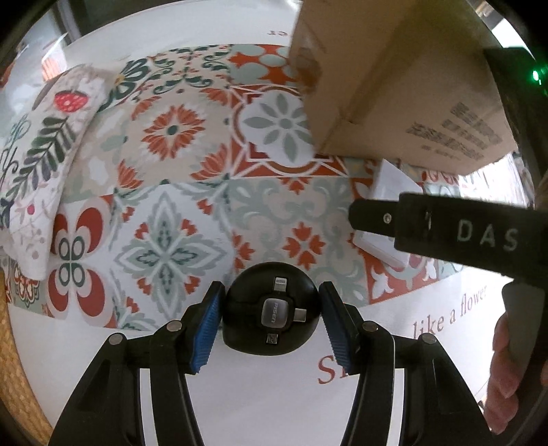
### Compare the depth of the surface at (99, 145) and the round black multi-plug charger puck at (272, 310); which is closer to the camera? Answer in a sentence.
Out of the surface at (99, 145) and the round black multi-plug charger puck at (272, 310), closest to the camera is the round black multi-plug charger puck at (272, 310).

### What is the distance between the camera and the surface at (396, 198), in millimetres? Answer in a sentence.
The camera is separated from the surface at (396, 198) by 142 mm.

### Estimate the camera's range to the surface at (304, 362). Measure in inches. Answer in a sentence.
The z-distance from the camera to the surface at (304, 362) is 4.9 in.

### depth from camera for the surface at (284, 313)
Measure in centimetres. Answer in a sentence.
In camera coordinates, the surface at (284, 313) has a depth of 10.2 cm.

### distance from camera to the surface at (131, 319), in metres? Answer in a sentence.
From the lens, the surface at (131, 319) is about 0.112 m away.

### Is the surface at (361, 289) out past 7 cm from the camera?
Yes.

